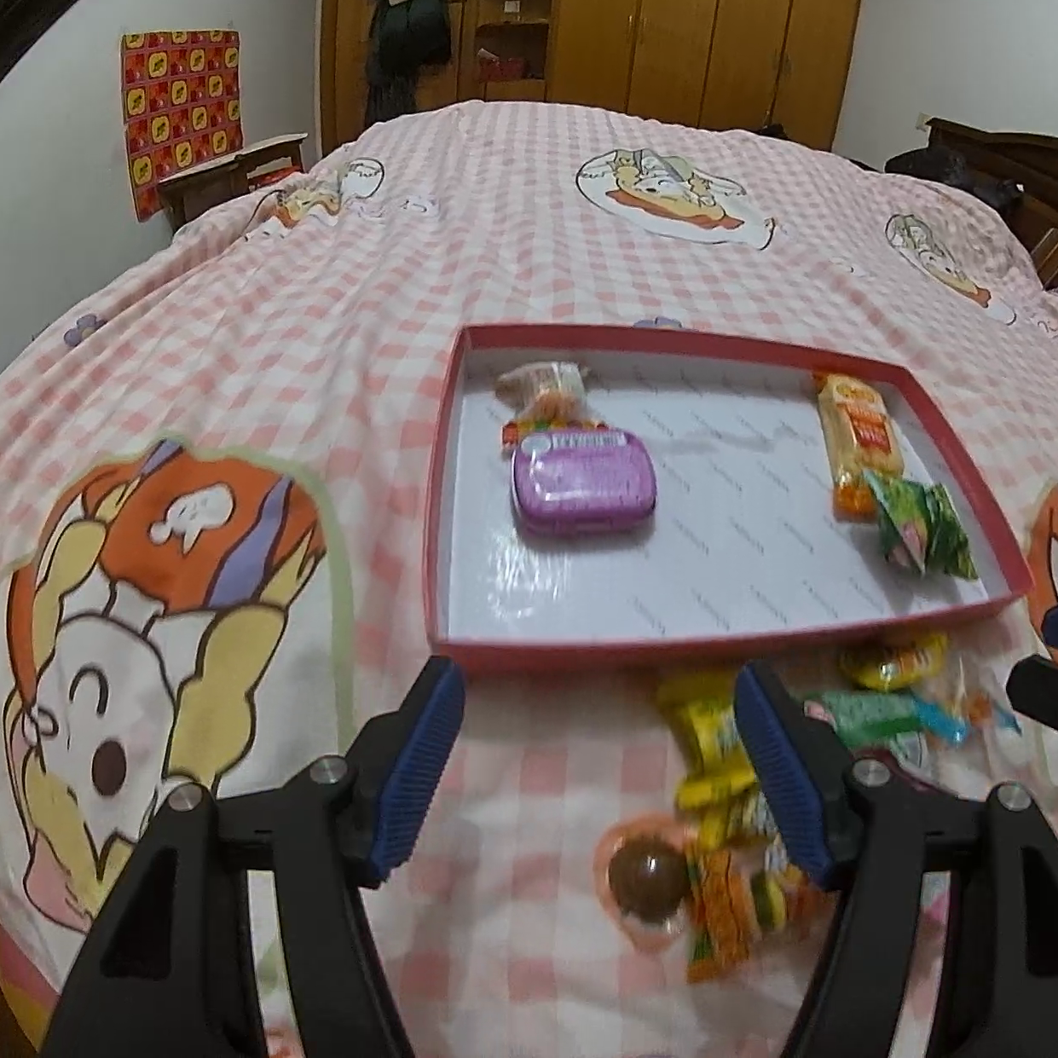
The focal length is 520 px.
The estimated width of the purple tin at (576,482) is 5.8 cm.
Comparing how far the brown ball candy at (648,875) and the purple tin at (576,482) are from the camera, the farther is the purple tin.
